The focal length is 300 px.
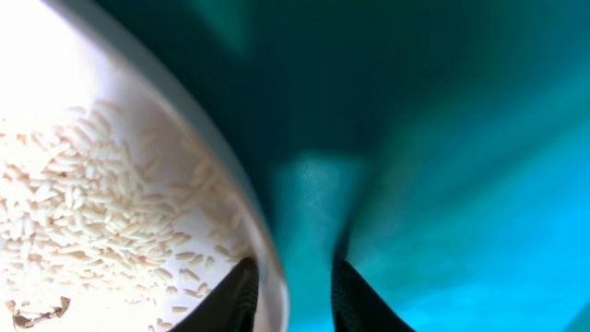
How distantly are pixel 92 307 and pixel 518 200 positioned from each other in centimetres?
13.2

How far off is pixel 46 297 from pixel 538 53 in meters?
0.147

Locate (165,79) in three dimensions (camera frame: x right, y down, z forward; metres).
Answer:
(-0.028, -0.019, 0.065)

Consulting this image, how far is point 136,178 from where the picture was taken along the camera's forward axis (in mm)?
75

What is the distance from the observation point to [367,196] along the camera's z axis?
8.1cm

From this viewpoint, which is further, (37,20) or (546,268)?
(546,268)

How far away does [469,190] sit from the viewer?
0.081m

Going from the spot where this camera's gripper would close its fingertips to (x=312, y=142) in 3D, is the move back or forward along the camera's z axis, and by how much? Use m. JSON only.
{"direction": "back", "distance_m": 0.022}

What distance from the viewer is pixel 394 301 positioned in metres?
0.110

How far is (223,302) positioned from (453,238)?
69 mm

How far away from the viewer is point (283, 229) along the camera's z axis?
89 millimetres

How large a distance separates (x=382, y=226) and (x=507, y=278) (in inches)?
2.02

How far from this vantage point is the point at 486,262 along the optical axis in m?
0.096

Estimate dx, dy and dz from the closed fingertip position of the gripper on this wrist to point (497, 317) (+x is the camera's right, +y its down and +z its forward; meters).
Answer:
(0.077, 0.023, 0.017)

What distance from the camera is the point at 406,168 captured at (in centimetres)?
7.6

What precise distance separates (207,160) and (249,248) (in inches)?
1.13

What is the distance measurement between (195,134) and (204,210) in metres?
0.022

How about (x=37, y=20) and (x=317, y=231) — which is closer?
(x=37, y=20)

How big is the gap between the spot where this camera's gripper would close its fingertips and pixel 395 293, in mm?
41

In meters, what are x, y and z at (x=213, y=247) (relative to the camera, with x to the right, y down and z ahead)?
(-0.023, 0.023, 0.085)

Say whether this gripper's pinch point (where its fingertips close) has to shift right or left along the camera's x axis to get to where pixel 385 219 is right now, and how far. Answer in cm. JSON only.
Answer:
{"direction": "right", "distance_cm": 2.7}

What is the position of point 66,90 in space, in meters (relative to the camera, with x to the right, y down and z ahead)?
(-0.051, -0.017, 0.066)

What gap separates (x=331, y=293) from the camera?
10.6cm

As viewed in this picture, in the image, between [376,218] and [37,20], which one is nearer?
[37,20]

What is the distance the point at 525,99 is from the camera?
66mm
